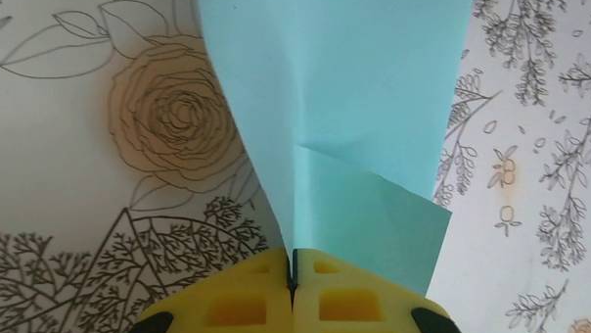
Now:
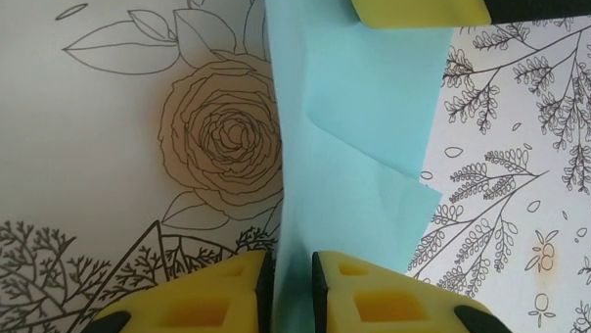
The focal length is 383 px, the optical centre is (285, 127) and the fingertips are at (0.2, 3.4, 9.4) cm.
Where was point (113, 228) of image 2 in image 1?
[85, 222]
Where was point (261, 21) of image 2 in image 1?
out of view
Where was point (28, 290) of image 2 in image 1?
[19, 290]
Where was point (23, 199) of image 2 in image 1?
out of view
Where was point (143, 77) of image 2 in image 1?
[82, 77]
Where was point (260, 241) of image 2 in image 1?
[227, 208]
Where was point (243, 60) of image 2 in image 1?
[177, 41]
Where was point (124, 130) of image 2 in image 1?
[75, 131]
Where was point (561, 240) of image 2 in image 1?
[520, 154]
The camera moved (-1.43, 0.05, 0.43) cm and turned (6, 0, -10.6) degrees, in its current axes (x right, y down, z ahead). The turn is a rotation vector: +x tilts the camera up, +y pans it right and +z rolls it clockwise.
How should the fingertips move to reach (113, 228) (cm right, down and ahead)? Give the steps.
In image 1: (85, 222)
Lens distortion: small
Without the rotation = (85, 222) rotated by (-6, 0, 10.6) degrees = (61, 226)
Disparity in x = 61 - 113 = -52 px
Pixels from centre = 61 - 285 = -224 px
Depth = (focal length · move right - pixels from centre · move ahead) / disparity = (383 · (-1.43) - (-224) · 0.43) / (-52) = (-547.69 - (-96.32)) / (-52) = -451.37 / (-52) = 8.7 cm
Right of the camera = (x - centre x) · depth / focal length = (113 - 285) · 8.7 / 383 = -3.9 cm
Down from the camera = (y - centre y) · depth / focal length = (228 - 127) · 8.7 / 383 = 2.3 cm
From the fingertips = (right, down, depth) - fingertips = (-3.9, 2.3, 8.7) - (0.2, 3.4, 9.4) = (-4.1, -1.1, -0.7) cm
Between the fingers? maybe
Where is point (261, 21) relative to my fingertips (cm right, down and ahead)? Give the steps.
In image 1: out of view, so can't triangulate
Depth ≈ 10.6 cm
Right of the camera = (x - centre x) · depth / focal length = (261 - 285) · 10.6 / 383 = -0.7 cm
Down from the camera = (y - centre y) · depth / focal length = (21 - 127) · 10.6 / 383 = -2.9 cm
From the fingertips = (right, down, depth) - fingertips = (-0.7, -2.9, 10.6) - (0.2, 3.4, 9.4) = (-0.9, -6.3, 1.2) cm
Between the fingers? no
